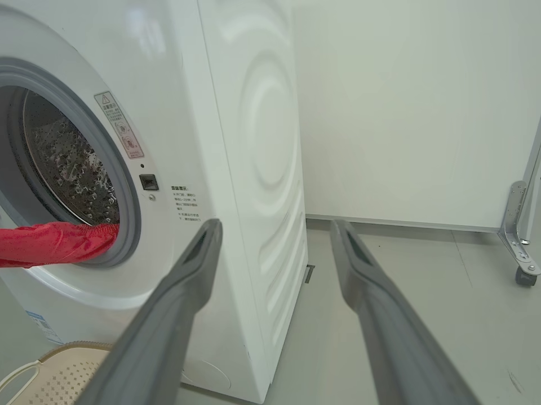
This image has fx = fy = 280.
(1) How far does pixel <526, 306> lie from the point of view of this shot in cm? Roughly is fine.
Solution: 69 centimetres
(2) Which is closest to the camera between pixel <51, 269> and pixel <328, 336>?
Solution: pixel <51, 269>
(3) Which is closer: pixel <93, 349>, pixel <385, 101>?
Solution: pixel <93, 349>
